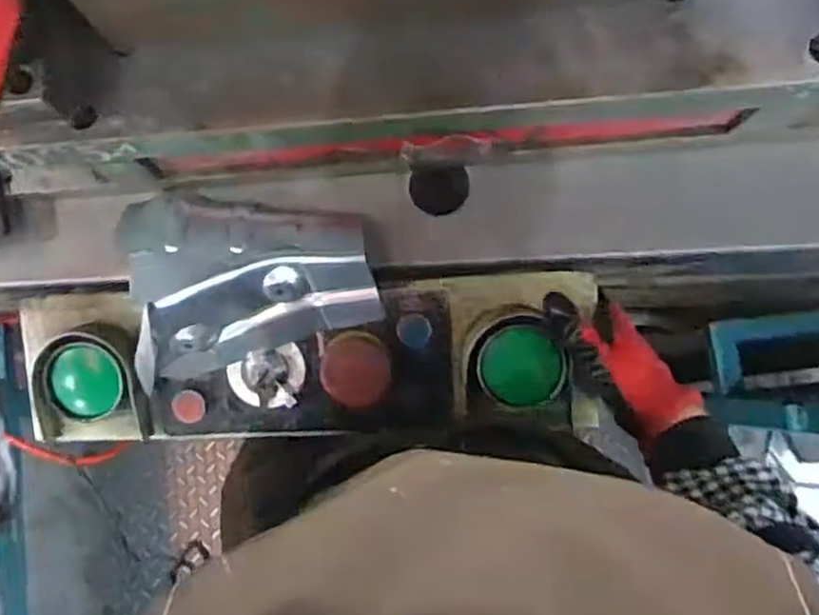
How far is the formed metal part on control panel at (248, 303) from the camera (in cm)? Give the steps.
Opposite edges: (130, 293), (380, 295)
True size: about 20.5 cm
Apparent size = sqrt((380 - 130)^2 + (295 - 293)^2) = 250 px
Focal length: about 740 px
Depth = focal length * true size / apparent size = 740 * 20.5 / 250 = 60.7 cm
